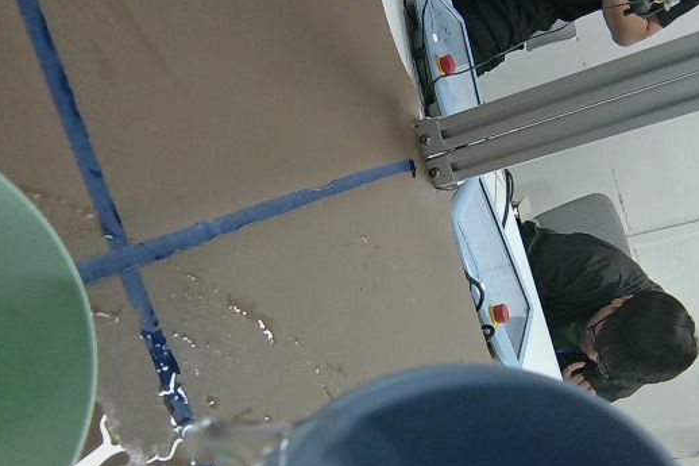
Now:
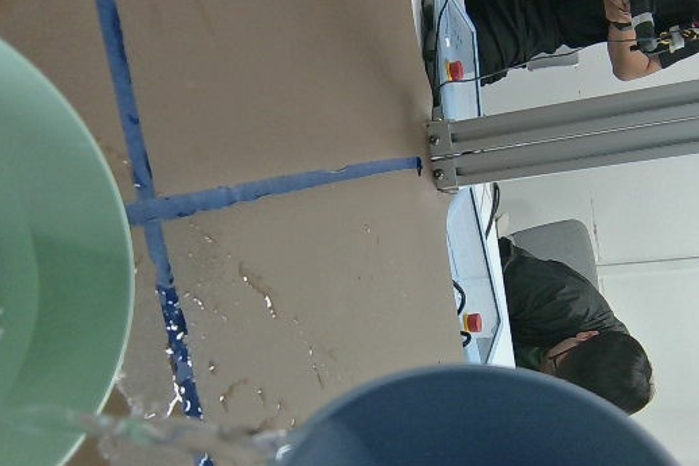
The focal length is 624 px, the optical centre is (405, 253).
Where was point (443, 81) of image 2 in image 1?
[435, 77]
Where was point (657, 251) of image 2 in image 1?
[688, 212]
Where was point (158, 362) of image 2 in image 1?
[152, 406]
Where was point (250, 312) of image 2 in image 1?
[246, 342]
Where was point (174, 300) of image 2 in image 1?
[162, 342]
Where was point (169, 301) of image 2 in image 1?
[156, 344]
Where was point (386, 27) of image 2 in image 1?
[358, 36]
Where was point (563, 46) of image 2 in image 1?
[558, 21]
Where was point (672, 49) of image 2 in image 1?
[667, 6]
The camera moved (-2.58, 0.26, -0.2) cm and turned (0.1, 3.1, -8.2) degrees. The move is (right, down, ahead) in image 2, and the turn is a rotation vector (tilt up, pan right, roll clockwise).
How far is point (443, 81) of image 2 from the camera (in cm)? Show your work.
In image 1: (435, 77)
Lens distortion: small
Corrected for the turn = (435, 77) rotated by (-0.1, -3.1, 8.2) degrees = (426, 82)
Shift in x = 426 - 443 = -17 px
Pixels from centre = 426 - 405 = 21 px
Depth = (focal length × move right - pixels from centre × move ahead) / shift = (624 × (-2.58) - 21 × (-0.2)) / (-17) = (-1609.92 - (-4.2)) / (-17) = -1605.72 / (-17) = 94.5 cm
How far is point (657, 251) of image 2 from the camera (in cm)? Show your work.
In image 1: (688, 212)
Lens distortion: small
Corrected for the turn = (688, 212) rotated by (-0.1, -3.1, 8.2) degrees = (651, 251)
Shift in x = 651 - 657 = -6 px, too small to triangulate
Depth ≈ 239.3 cm
